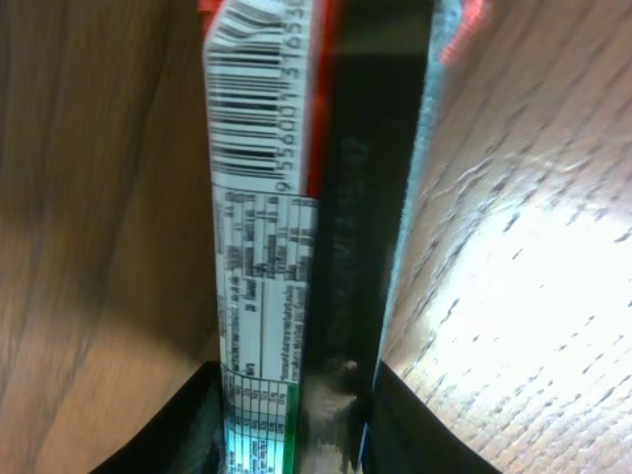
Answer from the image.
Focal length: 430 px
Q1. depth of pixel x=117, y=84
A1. 7.5 cm.

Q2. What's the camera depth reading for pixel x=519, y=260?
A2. 8.3 cm.

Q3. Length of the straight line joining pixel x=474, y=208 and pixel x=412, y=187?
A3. 1.2 cm.

